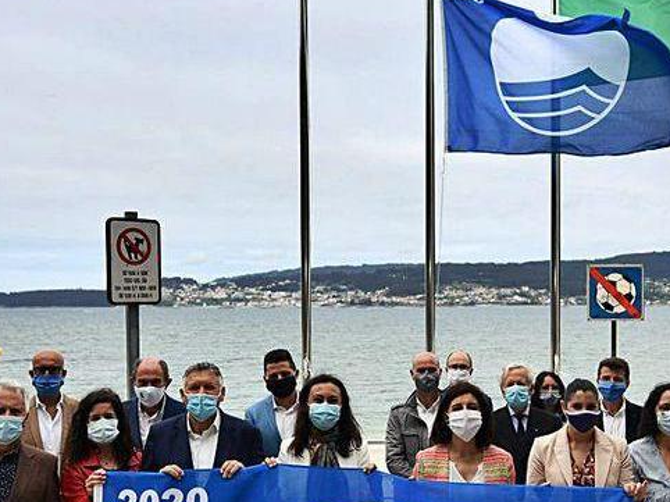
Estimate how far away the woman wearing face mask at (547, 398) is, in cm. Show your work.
Endpoints: (542, 371), (558, 426)
Physical size: about 40.0 cm
Size in pixels = sqrt((558 - 542)^2 + (426 - 371)^2) = 57 px
Focal length: about 990 px
Depth = focal length * physical size / size in pixels = 990 * 40.0 / 57 = 694.7 cm
